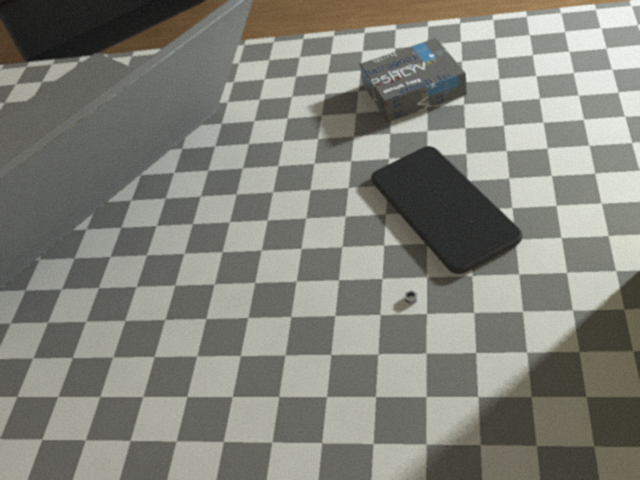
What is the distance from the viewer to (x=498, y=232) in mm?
608

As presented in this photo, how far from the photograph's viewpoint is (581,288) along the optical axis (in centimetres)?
56.6

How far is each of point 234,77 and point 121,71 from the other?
0.469ft

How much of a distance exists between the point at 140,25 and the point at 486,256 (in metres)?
2.30

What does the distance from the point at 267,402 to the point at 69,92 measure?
1.650ft

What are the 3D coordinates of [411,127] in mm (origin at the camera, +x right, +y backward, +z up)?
(92, -729, 113)

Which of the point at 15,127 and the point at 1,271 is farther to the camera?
the point at 15,127

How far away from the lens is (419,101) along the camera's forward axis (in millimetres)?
733

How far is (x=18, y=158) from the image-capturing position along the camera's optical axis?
0.51 meters

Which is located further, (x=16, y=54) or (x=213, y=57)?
(x=16, y=54)

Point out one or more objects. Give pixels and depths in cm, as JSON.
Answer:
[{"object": "laptop", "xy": [105, 132], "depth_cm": 59.1}, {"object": "box", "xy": [413, 79], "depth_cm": 73.3}]

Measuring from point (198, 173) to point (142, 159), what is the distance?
5.7cm

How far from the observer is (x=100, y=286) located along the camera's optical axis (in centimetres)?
66.0

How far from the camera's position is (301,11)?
8.185 ft

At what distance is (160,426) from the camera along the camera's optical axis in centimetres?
55.2

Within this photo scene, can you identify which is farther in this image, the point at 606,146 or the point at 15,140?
the point at 15,140

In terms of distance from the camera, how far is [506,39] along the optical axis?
79.7 cm

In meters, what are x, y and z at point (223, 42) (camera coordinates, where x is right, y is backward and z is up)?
(-0.086, -0.650, 0.177)
